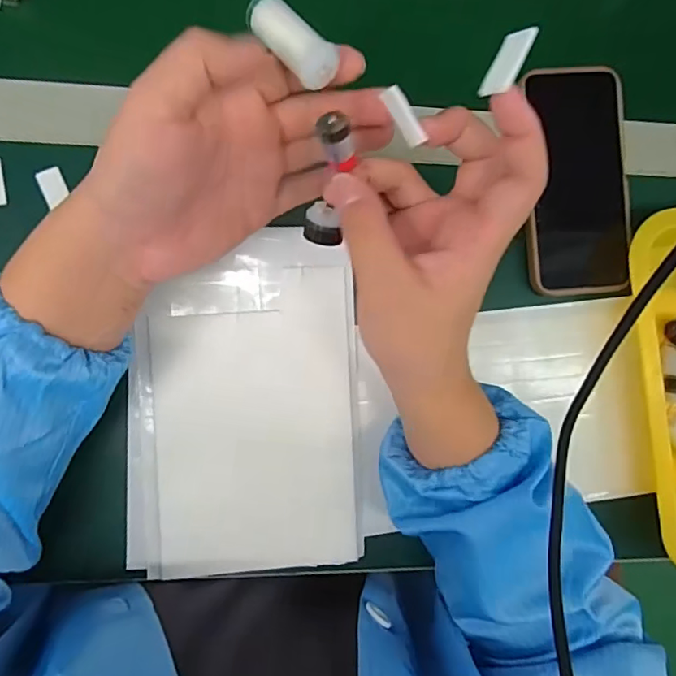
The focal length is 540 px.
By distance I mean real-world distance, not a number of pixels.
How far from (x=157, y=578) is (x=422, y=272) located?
10.90 inches

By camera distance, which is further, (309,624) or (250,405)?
(250,405)

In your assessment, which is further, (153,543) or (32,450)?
(153,543)

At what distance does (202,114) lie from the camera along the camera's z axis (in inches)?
9.59

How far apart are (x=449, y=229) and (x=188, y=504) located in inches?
9.97

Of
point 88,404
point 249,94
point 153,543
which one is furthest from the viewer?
point 153,543

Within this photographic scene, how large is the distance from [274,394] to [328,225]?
0.150m

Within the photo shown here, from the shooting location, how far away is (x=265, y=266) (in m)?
0.373

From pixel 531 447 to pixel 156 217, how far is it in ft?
0.792

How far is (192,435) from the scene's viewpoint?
37.1cm

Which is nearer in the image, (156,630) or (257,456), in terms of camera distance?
(156,630)

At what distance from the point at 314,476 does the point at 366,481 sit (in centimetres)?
3.8

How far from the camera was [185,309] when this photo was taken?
1.181 feet

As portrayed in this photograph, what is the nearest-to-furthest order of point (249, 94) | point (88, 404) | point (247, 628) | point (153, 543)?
point (249, 94)
point (88, 404)
point (247, 628)
point (153, 543)

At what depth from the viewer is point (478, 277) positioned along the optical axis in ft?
0.866

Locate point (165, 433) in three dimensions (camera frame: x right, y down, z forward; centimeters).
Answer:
(-11.8, 6.5, 36.6)

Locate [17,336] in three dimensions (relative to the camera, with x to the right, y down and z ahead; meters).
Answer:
(-0.149, -0.001, 0.248)

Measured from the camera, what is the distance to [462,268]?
258 millimetres

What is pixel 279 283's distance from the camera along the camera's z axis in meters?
0.371

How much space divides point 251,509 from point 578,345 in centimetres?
27.4

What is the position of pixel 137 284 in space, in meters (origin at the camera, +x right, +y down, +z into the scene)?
(-0.103, -0.027, 0.275)

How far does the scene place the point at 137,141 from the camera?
228 mm

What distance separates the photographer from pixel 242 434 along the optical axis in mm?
378
